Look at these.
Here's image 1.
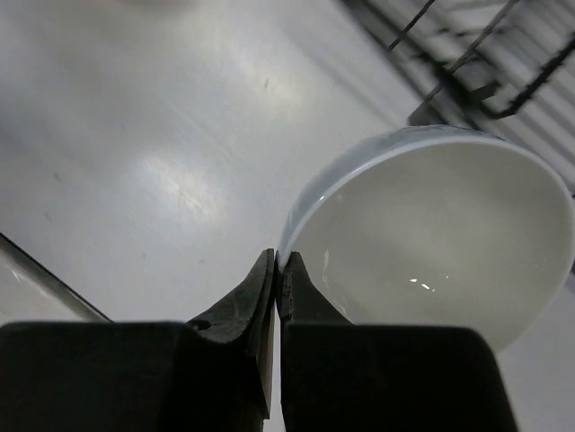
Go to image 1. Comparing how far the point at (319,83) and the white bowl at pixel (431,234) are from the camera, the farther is the point at (319,83).
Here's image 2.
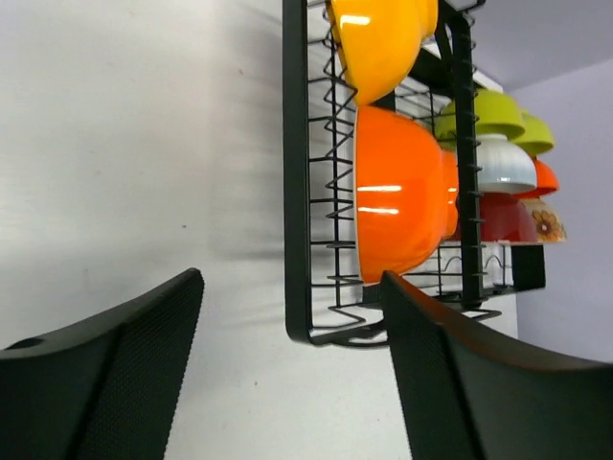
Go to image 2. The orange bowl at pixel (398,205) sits 20.3 cm from the camera.
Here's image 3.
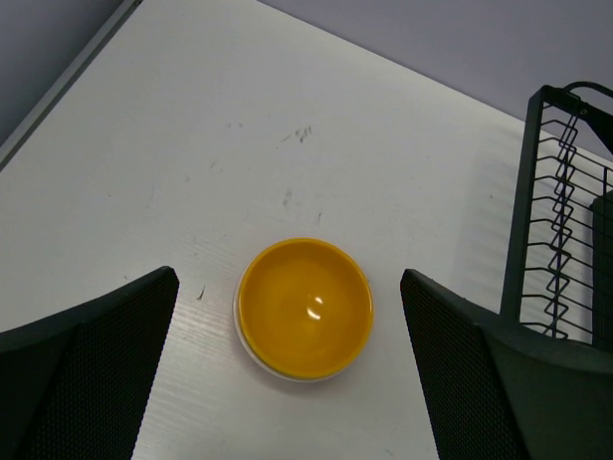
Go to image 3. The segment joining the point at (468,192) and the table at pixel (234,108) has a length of 29.5 cm.
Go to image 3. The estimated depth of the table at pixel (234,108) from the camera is 44.5 cm.
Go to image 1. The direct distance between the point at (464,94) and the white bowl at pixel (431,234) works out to 9.2 cm.
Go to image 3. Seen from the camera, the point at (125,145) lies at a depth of 39.9 cm.
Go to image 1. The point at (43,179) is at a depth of 34.2 cm.
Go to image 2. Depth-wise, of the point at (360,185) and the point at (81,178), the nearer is the point at (360,185).
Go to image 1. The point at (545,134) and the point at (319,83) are 20.7 cm apart.
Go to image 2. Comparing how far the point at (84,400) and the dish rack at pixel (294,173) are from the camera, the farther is the dish rack at pixel (294,173).
